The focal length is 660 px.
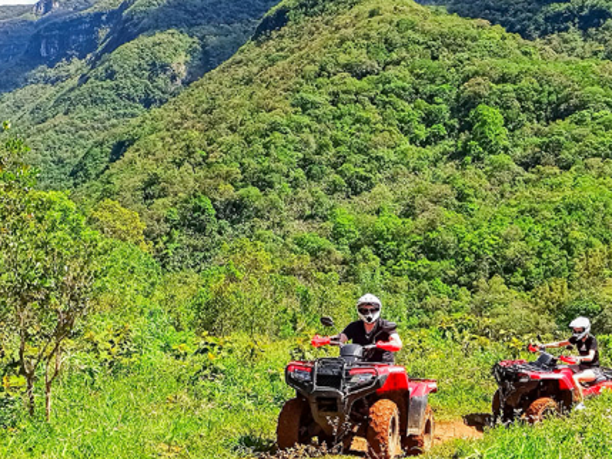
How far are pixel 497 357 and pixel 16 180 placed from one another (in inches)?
427

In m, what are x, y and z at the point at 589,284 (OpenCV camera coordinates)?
(21.99, 4.26, 49.62)

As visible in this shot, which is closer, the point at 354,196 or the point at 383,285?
the point at 383,285

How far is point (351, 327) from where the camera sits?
7.48 metres

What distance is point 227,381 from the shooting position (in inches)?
455

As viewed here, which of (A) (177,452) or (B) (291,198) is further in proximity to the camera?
(B) (291,198)

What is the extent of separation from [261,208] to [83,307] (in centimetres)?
6067

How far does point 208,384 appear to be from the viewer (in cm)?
1111

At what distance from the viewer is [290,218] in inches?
2719

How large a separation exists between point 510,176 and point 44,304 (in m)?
74.1

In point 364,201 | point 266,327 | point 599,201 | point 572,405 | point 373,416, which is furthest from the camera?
point 364,201

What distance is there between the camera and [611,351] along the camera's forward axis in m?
17.3

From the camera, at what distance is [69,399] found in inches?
342

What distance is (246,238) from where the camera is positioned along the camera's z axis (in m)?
58.5

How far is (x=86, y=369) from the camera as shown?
11.1 meters

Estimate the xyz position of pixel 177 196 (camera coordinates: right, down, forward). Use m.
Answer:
(-13.22, -3.47, 70.55)

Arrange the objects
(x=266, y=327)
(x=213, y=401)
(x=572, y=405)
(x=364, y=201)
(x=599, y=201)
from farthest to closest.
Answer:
(x=364, y=201) → (x=599, y=201) → (x=266, y=327) → (x=213, y=401) → (x=572, y=405)

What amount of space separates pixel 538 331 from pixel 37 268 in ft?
98.9

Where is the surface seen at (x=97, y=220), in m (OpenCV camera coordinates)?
(-15.37, -0.68, 50.98)

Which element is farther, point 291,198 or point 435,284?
point 291,198

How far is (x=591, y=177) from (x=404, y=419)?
70.9 metres

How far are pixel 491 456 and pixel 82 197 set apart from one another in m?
70.9

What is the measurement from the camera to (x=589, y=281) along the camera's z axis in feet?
167
